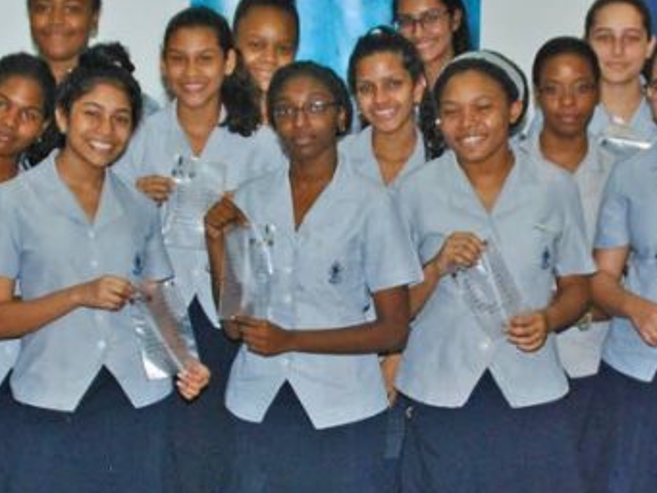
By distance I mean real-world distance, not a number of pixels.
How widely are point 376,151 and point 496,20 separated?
1984mm

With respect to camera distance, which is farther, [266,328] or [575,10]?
[575,10]

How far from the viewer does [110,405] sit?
3805 mm

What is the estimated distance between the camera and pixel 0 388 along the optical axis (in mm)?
3869

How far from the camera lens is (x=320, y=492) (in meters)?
3.81

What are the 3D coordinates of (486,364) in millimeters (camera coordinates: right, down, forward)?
(352, 265, 3892)

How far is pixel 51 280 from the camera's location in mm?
3742

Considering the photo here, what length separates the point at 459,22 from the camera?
15.9 ft

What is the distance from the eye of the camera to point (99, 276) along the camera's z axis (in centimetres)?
376

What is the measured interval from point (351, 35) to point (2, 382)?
8.38ft

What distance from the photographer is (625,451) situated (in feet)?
13.6

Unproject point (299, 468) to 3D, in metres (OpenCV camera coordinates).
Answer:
(-0.06, 0.49, 3.81)

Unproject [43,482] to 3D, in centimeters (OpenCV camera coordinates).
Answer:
(-62, 51, 377)

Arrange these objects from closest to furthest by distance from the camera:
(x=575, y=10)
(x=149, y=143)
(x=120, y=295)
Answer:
(x=120, y=295) → (x=149, y=143) → (x=575, y=10)

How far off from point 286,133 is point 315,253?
0.26 m

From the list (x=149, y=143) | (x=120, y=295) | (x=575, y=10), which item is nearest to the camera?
(x=120, y=295)

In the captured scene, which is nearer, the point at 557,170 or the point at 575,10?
the point at 557,170

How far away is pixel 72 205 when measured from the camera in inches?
149

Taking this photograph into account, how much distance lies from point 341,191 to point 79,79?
61 centimetres

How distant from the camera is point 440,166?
13.0 feet

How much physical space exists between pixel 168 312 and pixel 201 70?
0.78 m

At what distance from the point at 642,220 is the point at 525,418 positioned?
0.58 meters

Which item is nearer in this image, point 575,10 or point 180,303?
point 180,303
